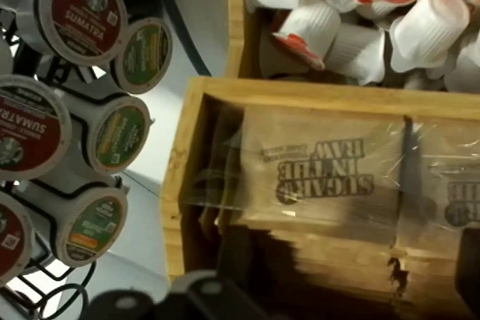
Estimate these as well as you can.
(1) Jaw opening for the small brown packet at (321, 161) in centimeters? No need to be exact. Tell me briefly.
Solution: 6 cm
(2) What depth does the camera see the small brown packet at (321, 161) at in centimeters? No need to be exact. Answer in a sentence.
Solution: The camera is 19 cm from the small brown packet at (321, 161).
